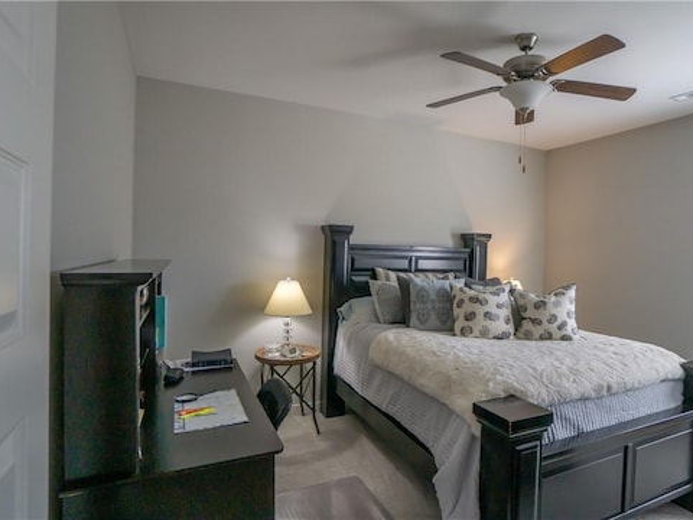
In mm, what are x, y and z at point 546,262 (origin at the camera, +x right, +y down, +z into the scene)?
(2416, 26, 4719)

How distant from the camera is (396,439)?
2388 millimetres

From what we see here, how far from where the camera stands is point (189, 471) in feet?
3.98

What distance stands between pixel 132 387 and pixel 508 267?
4154 mm

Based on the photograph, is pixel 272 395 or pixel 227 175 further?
pixel 227 175

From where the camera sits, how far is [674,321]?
3.33m

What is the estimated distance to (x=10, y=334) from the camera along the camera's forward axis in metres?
0.60

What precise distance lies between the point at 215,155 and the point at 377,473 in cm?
262

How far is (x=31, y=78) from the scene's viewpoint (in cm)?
68

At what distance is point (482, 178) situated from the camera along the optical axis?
4381 mm

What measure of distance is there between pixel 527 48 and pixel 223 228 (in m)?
2.52

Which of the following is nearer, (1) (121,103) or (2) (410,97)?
(1) (121,103)

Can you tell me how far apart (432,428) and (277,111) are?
9.09 ft

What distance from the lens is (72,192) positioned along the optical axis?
1386mm

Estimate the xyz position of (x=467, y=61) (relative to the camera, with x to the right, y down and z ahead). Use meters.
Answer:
(0.63, -1.03, 2.08)

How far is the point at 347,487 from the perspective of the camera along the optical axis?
2.24m

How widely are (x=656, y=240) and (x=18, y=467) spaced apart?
14.4 feet

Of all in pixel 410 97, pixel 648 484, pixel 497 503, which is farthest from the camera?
pixel 410 97

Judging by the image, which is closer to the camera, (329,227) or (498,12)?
(498,12)

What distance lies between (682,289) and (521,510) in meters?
2.89

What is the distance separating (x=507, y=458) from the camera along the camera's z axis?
1561mm

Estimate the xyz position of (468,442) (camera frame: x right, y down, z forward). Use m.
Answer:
(0.55, 0.81, 1.78)

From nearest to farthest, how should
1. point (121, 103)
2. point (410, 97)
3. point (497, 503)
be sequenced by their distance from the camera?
point (497, 503) < point (121, 103) < point (410, 97)
